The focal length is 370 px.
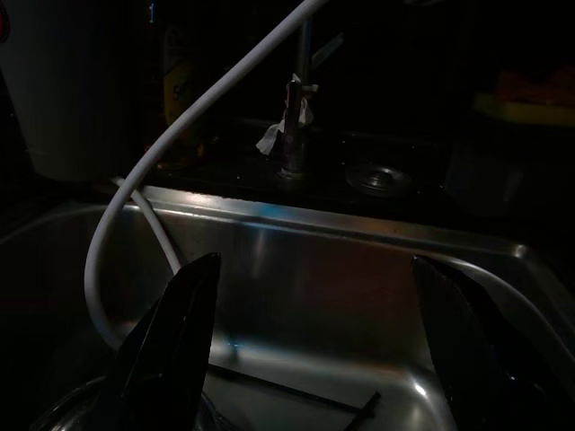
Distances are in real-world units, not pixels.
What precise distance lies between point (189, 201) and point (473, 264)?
0.324m

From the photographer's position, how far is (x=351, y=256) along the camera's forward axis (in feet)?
1.325

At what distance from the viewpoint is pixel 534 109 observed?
356 mm

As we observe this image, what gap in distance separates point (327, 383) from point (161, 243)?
0.270 meters

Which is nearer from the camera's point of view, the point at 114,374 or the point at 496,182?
the point at 114,374

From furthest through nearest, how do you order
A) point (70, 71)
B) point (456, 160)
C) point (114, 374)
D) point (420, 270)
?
point (456, 160) → point (70, 71) → point (420, 270) → point (114, 374)

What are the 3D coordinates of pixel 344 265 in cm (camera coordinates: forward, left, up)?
(41.0, -6.5, -6.5)

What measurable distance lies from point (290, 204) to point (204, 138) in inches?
6.30

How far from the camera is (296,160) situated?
1.431 ft

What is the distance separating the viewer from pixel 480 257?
1.252ft

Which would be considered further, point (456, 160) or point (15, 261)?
point (456, 160)

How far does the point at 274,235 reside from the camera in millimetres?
413

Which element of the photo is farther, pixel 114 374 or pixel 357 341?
pixel 357 341

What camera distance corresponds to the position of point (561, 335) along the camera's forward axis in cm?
29.3

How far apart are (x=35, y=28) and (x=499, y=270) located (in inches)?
19.71

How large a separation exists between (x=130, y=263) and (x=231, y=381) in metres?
0.195

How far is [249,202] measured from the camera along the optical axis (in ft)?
1.415

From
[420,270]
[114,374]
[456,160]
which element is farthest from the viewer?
[456,160]

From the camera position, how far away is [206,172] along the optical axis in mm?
465

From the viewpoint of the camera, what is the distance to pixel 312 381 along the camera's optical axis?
0.455m

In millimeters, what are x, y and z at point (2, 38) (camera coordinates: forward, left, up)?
(333, 262, 156)

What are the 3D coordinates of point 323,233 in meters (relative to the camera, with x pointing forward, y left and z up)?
(0.402, -0.040, -0.029)

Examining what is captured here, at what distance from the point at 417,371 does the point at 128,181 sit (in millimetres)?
394
